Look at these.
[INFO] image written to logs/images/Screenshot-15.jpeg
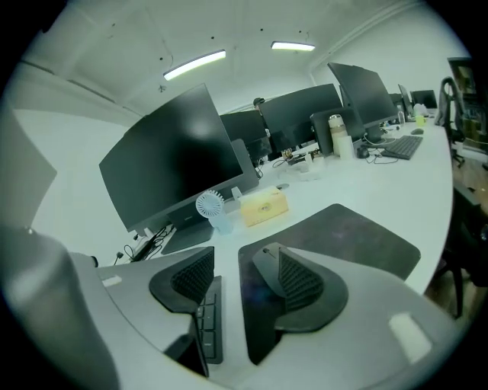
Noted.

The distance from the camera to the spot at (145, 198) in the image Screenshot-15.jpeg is 0.32 metres.
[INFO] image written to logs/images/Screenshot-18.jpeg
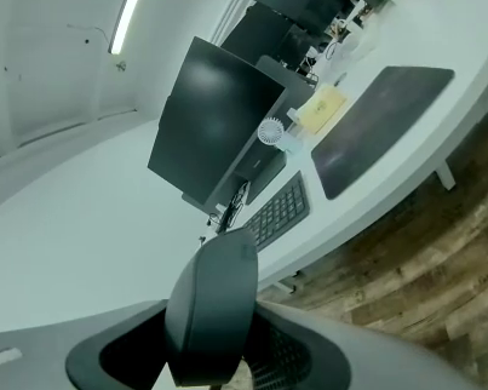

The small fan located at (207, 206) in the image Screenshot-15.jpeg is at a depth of 0.29 metres.
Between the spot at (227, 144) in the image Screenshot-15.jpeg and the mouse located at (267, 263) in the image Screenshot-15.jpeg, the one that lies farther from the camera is the spot at (227, 144) in the image Screenshot-15.jpeg.
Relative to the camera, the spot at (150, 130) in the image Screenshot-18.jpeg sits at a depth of 3.01 metres.
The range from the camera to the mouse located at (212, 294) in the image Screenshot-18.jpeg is 0.07 metres.
